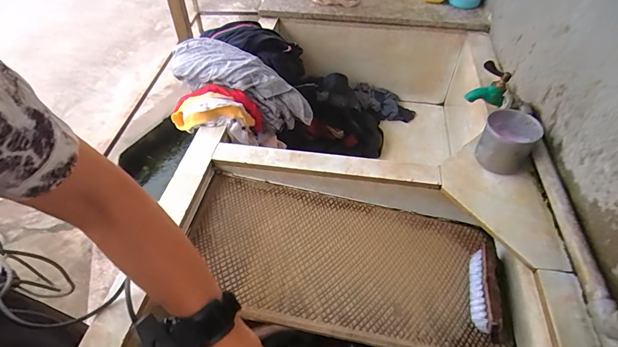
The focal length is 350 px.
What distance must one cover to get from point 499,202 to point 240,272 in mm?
373

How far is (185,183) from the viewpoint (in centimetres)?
52.2

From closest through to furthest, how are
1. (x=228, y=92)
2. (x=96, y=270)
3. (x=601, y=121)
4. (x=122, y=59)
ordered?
1. (x=601, y=121)
2. (x=228, y=92)
3. (x=96, y=270)
4. (x=122, y=59)

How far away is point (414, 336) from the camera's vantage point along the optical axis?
44.5 cm

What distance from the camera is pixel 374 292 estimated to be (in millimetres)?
480

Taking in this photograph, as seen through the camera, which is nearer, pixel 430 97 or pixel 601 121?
pixel 601 121

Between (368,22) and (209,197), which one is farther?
(368,22)

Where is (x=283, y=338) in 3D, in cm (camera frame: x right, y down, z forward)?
(-3.4, 22.1, 47.2)

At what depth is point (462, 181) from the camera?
1.738 feet

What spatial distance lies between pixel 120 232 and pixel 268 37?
1.605ft

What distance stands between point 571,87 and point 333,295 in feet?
1.417

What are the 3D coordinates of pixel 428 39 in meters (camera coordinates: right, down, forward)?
(0.299, -0.335, 0.877)

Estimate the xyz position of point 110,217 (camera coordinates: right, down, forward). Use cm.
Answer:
(-17.2, 3.8, 30.6)

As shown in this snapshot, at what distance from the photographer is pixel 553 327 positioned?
0.382m

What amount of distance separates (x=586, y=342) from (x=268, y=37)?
2.136ft

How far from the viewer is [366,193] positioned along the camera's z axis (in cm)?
55.5

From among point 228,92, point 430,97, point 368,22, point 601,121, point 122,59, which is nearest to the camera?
point 601,121

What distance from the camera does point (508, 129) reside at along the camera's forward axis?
1.786 ft

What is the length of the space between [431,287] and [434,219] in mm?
116

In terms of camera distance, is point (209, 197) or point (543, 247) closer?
point (543, 247)

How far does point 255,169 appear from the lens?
55.3 cm

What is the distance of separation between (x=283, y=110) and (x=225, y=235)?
0.872 ft

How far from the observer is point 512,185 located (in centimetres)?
51.4
